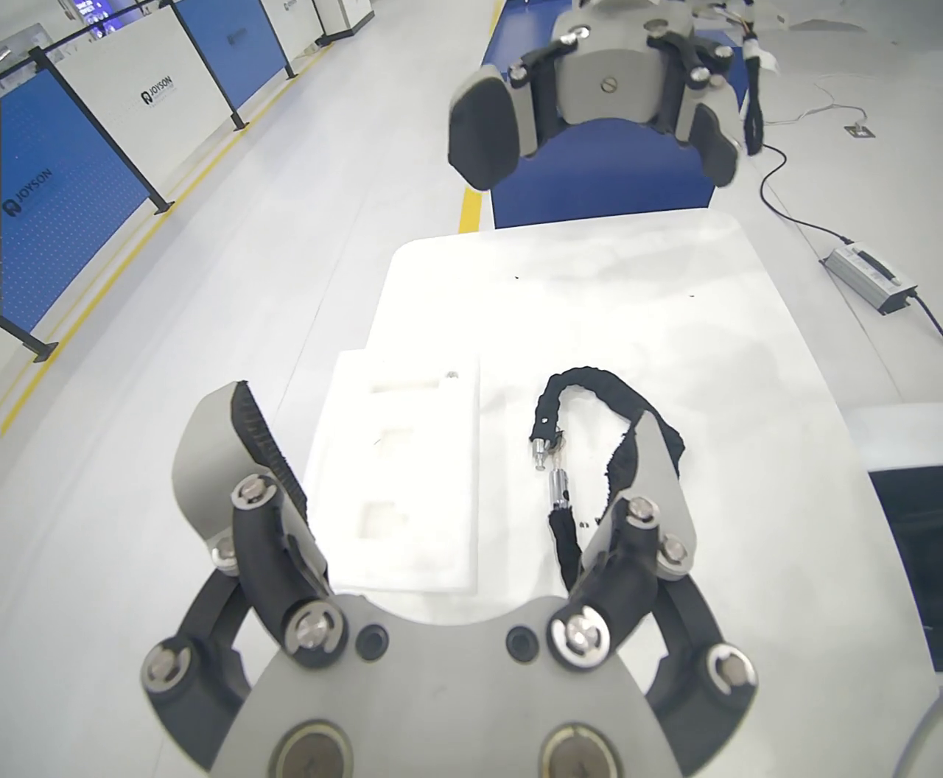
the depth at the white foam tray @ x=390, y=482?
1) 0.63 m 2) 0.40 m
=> 2
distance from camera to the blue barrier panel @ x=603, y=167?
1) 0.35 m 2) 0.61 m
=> 2
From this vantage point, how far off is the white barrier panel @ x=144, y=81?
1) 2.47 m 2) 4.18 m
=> 1
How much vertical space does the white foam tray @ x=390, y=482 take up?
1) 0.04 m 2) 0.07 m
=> 1
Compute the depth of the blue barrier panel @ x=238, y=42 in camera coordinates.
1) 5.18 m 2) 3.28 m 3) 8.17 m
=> 2
